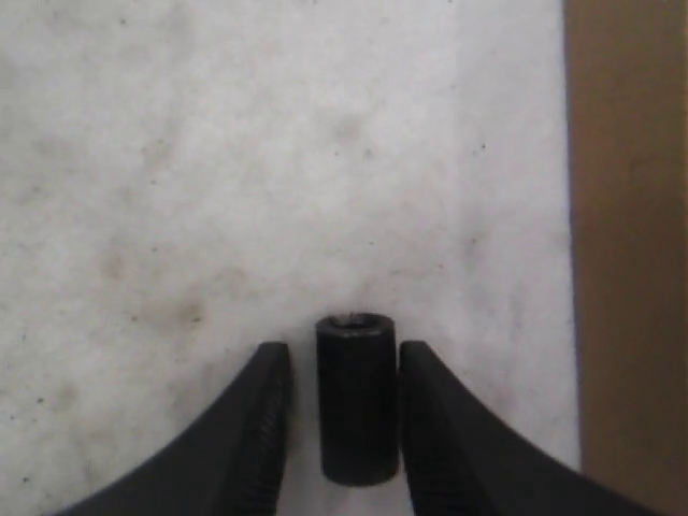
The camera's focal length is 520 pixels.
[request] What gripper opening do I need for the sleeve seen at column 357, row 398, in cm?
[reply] 1.7
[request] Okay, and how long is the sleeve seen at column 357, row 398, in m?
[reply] 0.036
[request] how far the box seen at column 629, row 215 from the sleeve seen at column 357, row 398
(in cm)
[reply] 6.8
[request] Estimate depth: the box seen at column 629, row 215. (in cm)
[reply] 11.1
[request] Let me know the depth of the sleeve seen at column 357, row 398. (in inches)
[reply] 4.3
